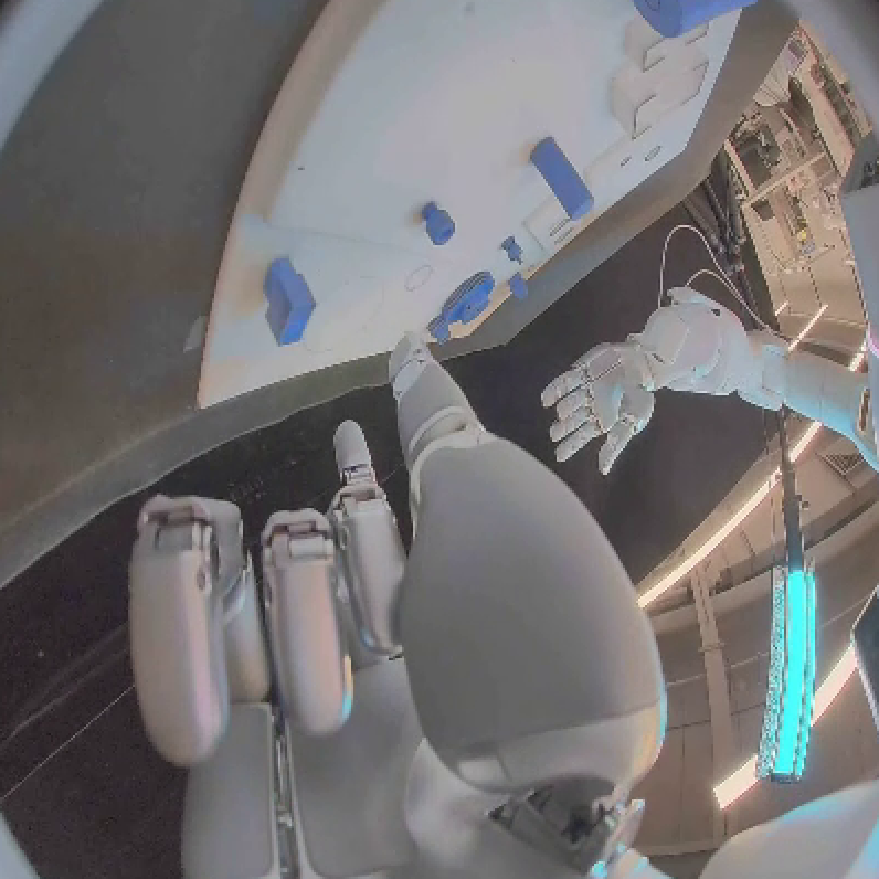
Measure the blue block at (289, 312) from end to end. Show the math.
Actual size ≈ 3.0 cm
Endpoints: (286, 258), (292, 342)
Size in pixels = √((292 - 286)² + (342 - 258)²) = 84 px
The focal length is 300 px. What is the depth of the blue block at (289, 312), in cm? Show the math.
Depth = focal length · actual size / size in pixels = 300 · 3.0 / 84 = 10.7 cm
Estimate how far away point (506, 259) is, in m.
0.273
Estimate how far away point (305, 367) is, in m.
0.204
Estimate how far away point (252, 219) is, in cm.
8.0
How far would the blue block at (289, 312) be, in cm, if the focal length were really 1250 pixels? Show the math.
Depth = focal length · actual size / size in pixels = 1250 · 3.0 / 84 = 44.6 cm
